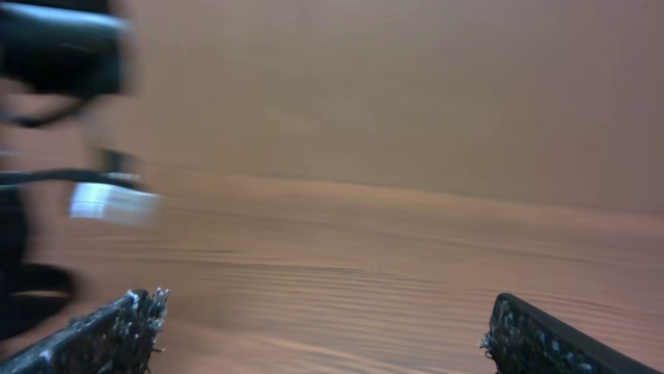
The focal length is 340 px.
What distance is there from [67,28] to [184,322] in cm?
26.4

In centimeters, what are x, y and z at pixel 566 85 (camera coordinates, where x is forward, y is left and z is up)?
(51.5, -36.7, 15.4)

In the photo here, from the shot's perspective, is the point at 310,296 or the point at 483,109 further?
the point at 483,109

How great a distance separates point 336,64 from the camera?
573 millimetres

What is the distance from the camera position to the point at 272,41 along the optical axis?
57.9 cm

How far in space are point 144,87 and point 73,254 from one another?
36.9cm

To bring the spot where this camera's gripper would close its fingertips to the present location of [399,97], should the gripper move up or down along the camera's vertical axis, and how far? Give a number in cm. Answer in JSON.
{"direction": "up", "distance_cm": 18.4}

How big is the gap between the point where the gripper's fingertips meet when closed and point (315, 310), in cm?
27.1

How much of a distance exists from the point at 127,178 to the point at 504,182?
0.575 metres

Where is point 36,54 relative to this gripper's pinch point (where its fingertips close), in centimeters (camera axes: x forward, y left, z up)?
(8.4, 15.7, 10.5)

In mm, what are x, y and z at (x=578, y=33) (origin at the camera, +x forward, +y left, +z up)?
(488, -365, 222)

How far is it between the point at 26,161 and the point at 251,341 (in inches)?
28.72

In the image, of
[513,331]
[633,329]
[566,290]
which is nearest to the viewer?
[513,331]

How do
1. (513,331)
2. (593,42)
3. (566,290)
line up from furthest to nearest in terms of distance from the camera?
(593,42), (566,290), (513,331)

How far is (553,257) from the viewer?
43.9cm

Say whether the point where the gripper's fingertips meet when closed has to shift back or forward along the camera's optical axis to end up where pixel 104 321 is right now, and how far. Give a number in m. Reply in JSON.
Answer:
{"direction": "back", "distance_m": 0.021}

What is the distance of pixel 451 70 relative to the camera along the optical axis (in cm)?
54.0

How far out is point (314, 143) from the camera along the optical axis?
24.96 inches

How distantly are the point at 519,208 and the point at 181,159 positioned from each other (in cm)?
65.4

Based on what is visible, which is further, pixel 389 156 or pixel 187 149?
pixel 187 149

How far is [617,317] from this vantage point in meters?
0.347

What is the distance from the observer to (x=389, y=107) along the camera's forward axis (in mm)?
582

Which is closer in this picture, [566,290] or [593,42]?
[566,290]

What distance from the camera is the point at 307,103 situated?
0.608 m

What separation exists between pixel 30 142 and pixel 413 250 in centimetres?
89.0

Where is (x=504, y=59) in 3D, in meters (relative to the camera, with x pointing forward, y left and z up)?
(0.519, -0.273, 0.195)

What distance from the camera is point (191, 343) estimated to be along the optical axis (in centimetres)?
30.8
